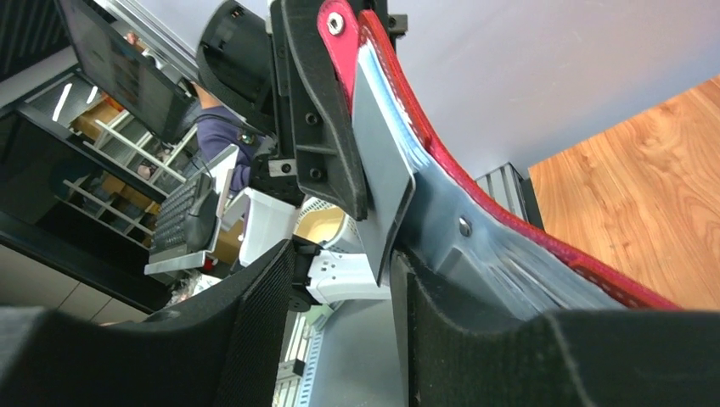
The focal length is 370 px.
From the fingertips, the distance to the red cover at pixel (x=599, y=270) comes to 9.1cm.
